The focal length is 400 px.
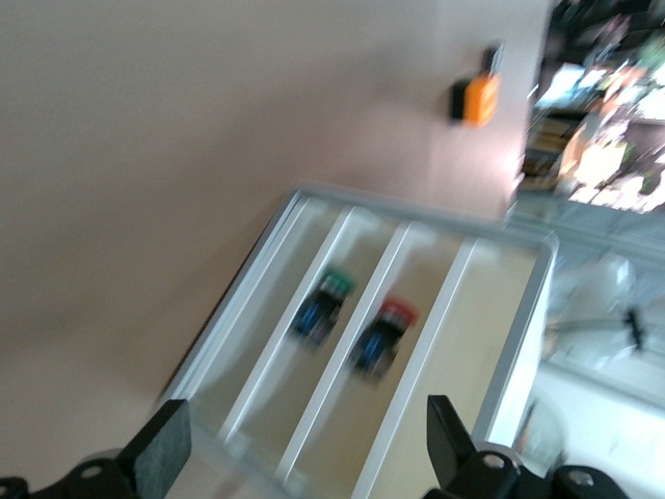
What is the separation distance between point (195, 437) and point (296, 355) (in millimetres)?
116

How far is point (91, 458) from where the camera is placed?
4.20 inches

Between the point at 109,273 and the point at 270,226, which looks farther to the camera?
the point at 270,226

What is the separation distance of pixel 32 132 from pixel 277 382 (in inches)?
11.05

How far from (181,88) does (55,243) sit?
0.15 metres

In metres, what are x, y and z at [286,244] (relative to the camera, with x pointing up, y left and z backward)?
(0.010, 0.056, -0.455)

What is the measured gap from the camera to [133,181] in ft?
1.05

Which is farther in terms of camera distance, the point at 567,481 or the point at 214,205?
the point at 214,205

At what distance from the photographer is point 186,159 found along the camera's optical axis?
354mm

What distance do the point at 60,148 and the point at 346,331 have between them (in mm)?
263

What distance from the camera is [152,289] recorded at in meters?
0.36

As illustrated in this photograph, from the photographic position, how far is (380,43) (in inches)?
21.36

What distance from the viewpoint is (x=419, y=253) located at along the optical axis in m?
0.40

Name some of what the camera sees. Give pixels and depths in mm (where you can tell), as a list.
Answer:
- cabinet [307,458]
- red-capped button [382,332]: 386 mm

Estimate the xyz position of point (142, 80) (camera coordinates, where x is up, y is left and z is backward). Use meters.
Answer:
(0.132, 0.147, -0.304)

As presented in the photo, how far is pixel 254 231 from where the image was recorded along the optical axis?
44.6cm

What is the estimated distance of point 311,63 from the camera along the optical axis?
0.45m
